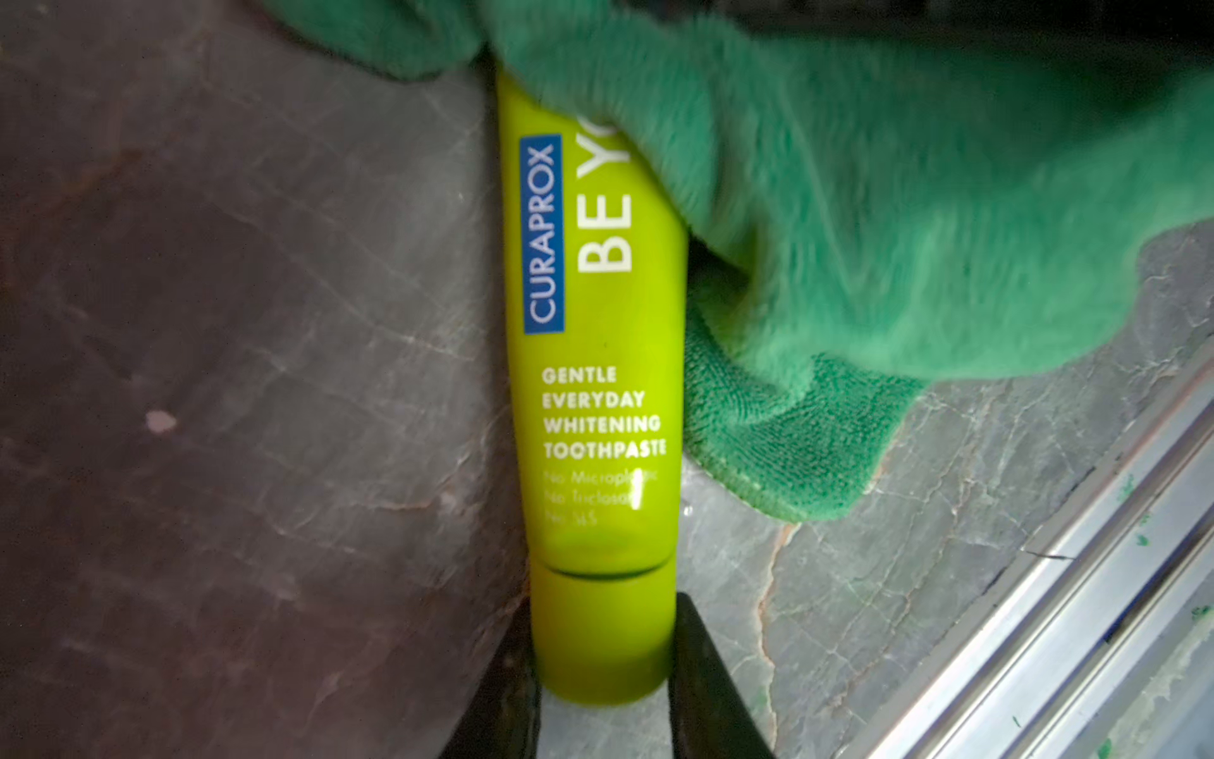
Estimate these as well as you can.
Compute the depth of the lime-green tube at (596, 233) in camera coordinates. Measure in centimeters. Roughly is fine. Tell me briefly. Looking through the camera, the lime-green tube at (596, 233) is about 7 cm away.
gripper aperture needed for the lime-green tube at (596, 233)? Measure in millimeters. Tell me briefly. The physical width of the lime-green tube at (596, 233) comes out to 33 mm.
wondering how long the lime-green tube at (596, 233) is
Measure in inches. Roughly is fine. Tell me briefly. The real-world length of the lime-green tube at (596, 233) comes to approximately 4 in.
